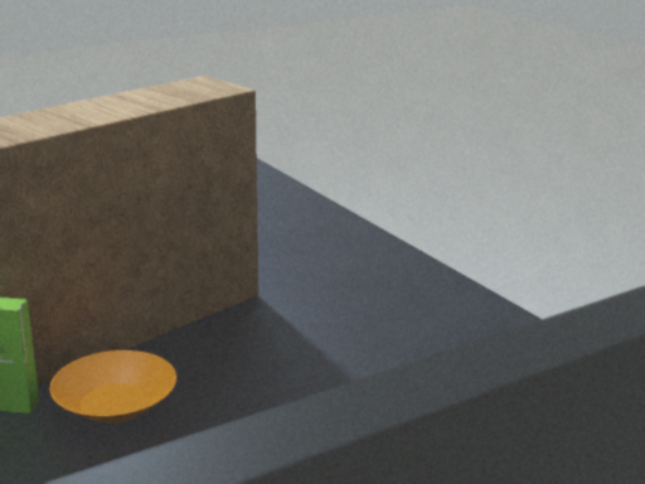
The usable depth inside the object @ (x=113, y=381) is 1.6 cm.
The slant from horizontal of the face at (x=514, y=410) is 90 deg.
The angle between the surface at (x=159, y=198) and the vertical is 0 deg.
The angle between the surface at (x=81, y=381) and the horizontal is 41 deg.
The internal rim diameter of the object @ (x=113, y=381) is 8.1 cm.
